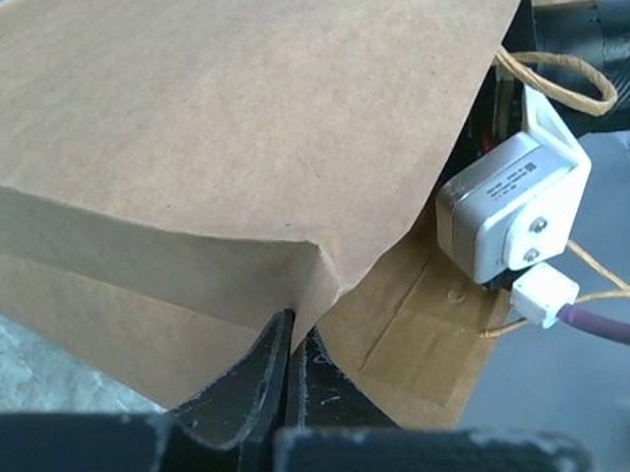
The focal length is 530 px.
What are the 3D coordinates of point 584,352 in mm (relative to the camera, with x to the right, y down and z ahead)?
(301, 130, 579)

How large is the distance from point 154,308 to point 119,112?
0.217 feet

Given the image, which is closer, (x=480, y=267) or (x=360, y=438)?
(x=360, y=438)

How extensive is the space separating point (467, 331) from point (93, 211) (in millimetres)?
155

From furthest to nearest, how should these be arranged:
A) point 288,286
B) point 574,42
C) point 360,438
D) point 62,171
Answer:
point 574,42, point 62,171, point 288,286, point 360,438

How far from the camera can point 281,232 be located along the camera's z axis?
13.8cm

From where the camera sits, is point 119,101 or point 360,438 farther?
point 119,101

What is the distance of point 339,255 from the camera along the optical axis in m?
0.14

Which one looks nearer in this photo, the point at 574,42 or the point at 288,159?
the point at 288,159

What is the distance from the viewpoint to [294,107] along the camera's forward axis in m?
0.17

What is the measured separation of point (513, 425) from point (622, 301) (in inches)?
10.08

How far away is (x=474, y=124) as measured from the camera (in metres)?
0.23

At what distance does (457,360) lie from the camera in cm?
21.9

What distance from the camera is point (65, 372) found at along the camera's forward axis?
0.34 m

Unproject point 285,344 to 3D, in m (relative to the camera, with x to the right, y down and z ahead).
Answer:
(-0.007, 0.025, 0.118)

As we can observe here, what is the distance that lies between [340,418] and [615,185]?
74.7 cm

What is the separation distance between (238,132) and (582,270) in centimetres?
57.1

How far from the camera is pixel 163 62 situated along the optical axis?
18.6 cm

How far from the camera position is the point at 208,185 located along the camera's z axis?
15.2 centimetres

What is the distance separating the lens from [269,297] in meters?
0.15

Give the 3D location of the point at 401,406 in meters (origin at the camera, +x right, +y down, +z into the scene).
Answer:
(0.036, 0.070, 0.214)

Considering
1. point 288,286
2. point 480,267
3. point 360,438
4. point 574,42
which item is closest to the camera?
point 360,438
